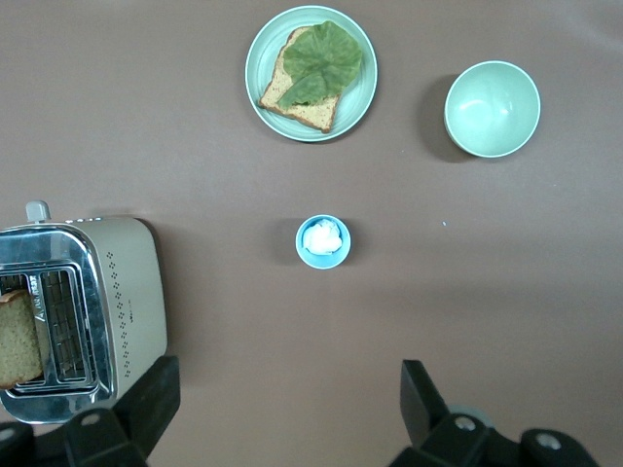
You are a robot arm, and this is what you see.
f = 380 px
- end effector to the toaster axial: 28.7 centimeters.
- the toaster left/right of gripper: Left.
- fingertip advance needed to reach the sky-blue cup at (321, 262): 41.7 centimeters.
